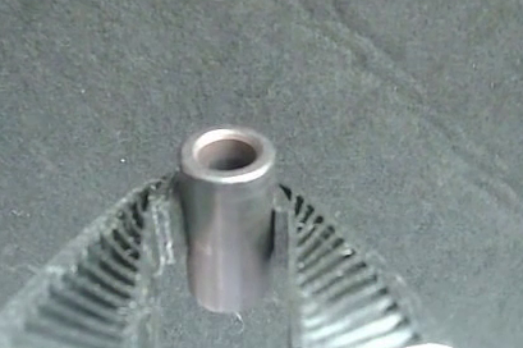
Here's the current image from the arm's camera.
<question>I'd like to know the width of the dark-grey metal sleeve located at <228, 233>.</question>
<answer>My estimate is 1.9 centimeters.</answer>
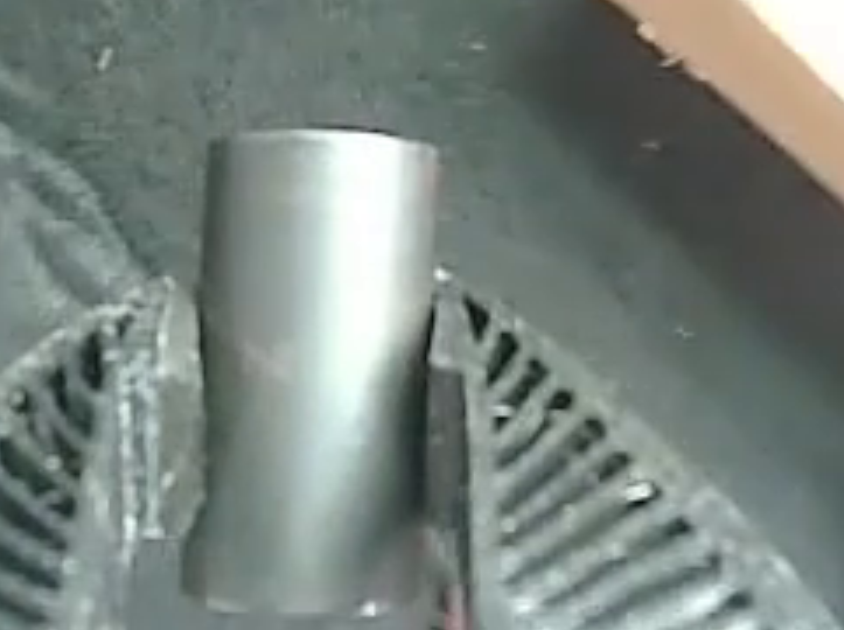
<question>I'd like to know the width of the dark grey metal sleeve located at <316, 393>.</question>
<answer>My estimate is 1.8 centimeters.</answer>
